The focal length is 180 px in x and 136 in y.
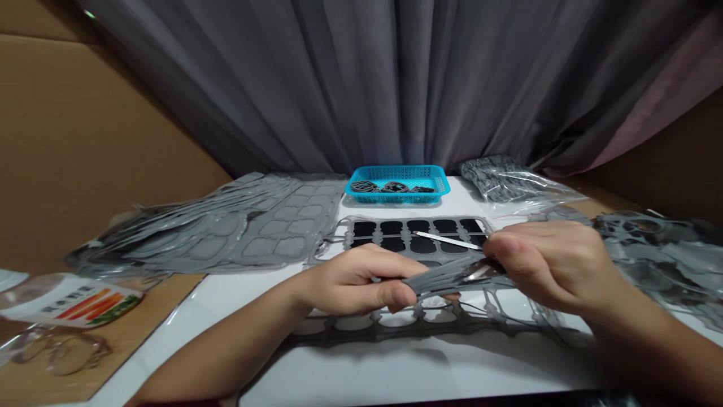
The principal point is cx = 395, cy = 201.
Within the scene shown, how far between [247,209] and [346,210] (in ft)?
0.80

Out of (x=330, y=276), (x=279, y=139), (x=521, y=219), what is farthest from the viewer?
(x=279, y=139)

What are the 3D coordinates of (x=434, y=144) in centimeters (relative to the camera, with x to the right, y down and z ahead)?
(12.5, -24.1, 57.3)

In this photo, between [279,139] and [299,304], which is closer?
[299,304]

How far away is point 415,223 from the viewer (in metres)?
0.44

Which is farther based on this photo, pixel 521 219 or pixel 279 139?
pixel 279 139

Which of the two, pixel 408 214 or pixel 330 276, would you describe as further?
pixel 408 214

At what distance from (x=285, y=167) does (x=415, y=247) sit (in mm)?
548

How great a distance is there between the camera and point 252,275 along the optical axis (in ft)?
1.08

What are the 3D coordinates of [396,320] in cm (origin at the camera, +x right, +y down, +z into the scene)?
(0.3, 22.9, 26.4)

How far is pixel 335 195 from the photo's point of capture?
521mm

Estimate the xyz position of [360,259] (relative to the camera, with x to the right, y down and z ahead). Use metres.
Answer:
(-0.024, 0.053, 0.126)

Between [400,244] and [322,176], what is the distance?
434 millimetres

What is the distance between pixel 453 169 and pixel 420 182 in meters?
0.15

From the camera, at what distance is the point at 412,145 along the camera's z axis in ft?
1.78

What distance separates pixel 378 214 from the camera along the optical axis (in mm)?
473

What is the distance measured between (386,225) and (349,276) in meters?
0.31

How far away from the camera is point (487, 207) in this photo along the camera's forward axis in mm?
475

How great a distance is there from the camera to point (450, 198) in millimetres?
527

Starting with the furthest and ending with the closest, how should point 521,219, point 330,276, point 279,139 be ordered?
point 279,139, point 521,219, point 330,276

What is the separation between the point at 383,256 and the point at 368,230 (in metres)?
0.30

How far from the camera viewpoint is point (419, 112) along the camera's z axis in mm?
456

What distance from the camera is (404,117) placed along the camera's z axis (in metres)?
0.47
